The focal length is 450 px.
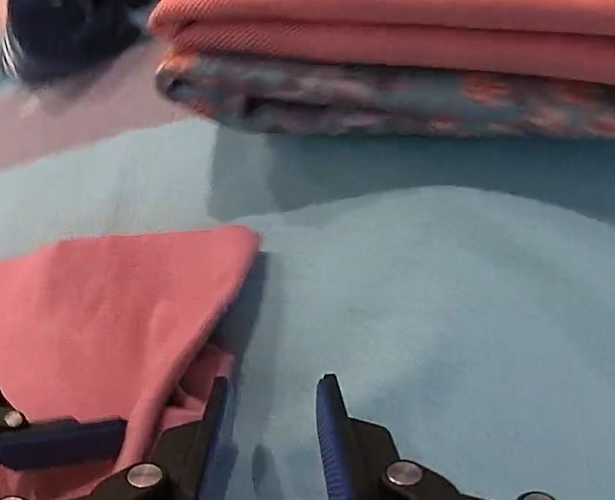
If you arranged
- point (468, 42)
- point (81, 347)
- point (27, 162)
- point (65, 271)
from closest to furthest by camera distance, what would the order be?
point (468, 42) < point (81, 347) < point (65, 271) < point (27, 162)

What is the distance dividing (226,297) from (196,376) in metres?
0.028

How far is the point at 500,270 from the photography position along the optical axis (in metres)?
0.132

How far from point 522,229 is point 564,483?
80mm

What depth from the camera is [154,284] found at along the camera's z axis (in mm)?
159

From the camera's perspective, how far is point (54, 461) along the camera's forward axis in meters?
0.121

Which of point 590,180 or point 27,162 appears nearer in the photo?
point 590,180

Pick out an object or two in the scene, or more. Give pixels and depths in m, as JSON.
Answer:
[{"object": "blue bedspread", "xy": [537, 349], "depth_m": 0.119}]

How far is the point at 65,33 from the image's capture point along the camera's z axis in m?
0.248

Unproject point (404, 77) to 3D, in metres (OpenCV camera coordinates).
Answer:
(0.031, -0.054, 0.130)

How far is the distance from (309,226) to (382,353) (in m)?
0.053

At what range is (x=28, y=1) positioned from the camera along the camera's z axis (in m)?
0.224

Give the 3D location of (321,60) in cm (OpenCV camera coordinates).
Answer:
(0.5, -5.9, 13.2)

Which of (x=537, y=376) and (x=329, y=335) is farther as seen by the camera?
(x=329, y=335)

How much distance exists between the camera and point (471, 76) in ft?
0.408

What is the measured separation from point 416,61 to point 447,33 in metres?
0.014

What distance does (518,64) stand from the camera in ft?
0.371

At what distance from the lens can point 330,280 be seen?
0.149 metres
